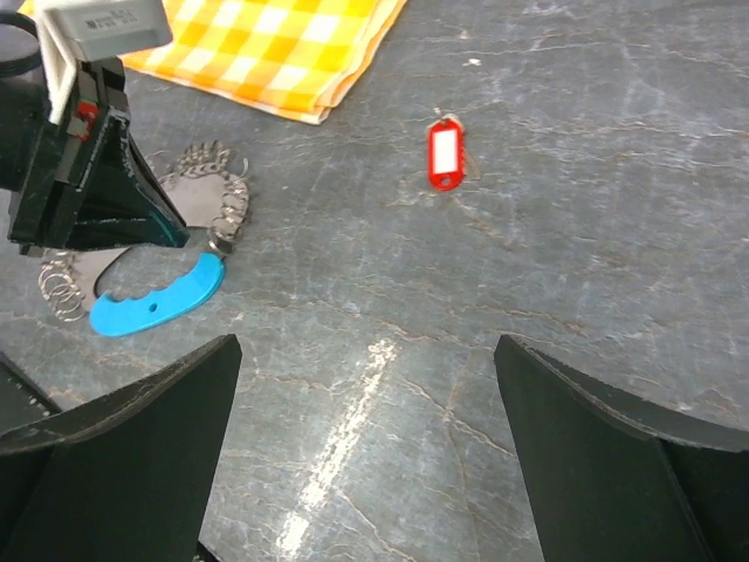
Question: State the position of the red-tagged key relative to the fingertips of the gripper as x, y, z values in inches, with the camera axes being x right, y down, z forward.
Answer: (1.9, -4.0, 5.5)

